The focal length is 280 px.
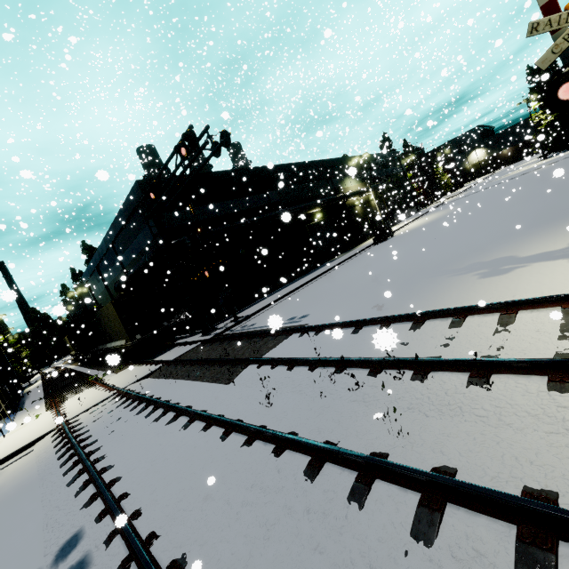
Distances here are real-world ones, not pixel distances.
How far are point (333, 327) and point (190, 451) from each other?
514cm

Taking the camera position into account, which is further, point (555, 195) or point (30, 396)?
point (30, 396)

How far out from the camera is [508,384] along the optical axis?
373 cm

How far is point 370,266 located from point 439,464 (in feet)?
52.8

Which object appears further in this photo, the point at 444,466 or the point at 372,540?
the point at 444,466

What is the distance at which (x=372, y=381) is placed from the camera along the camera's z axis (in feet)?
17.0

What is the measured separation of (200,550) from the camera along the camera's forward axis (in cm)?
329

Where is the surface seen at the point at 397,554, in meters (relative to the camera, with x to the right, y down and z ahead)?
(0.98, 2.33, 2.46)

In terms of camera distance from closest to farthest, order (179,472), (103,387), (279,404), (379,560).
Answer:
(379,560)
(179,472)
(279,404)
(103,387)

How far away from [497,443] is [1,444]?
17634mm

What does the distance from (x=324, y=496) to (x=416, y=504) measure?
3.37 feet

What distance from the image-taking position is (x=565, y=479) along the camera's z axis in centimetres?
243

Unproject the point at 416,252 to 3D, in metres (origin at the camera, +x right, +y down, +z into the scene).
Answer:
(7.64, -1.88, 16.47)

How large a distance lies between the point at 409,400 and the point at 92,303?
57.1 m

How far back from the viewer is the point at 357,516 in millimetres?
2902

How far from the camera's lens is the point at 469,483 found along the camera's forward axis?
8.32 feet

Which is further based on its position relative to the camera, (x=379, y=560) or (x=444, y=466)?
(x=444, y=466)

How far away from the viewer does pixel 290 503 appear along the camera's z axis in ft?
11.2

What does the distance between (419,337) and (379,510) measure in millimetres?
3931

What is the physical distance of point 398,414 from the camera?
13.6 ft

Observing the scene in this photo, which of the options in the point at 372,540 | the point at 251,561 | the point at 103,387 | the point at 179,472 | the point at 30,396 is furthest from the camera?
the point at 30,396

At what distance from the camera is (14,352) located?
3931 centimetres

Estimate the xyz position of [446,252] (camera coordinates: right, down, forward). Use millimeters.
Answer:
(7623, -1525, 13367)
